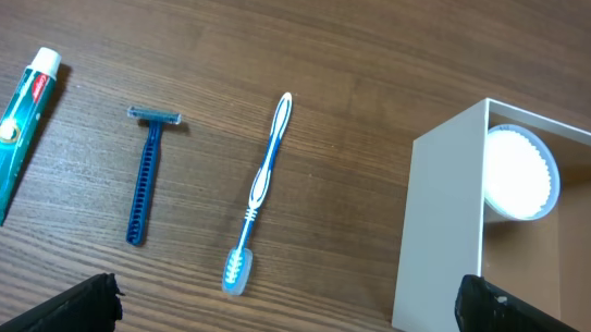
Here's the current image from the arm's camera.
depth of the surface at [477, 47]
roughly 0.426 m

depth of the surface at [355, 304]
roughly 0.310 m

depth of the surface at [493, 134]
roughly 0.292 m

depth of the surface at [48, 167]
roughly 0.280 m

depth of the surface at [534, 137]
roughly 0.298 m

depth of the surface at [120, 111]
roughly 0.305 m

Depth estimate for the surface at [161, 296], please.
roughly 0.275 m

